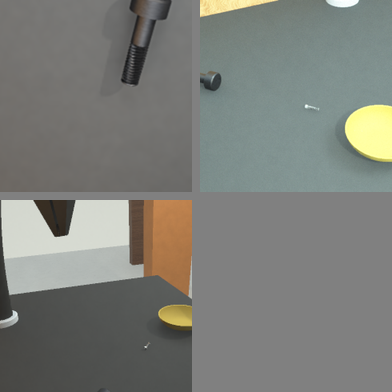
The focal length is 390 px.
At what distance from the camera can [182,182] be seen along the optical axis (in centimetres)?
52.0

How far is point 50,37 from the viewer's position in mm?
408

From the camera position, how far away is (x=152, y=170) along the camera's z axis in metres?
0.507

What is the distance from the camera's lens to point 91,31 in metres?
0.407

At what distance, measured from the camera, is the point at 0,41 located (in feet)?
1.340
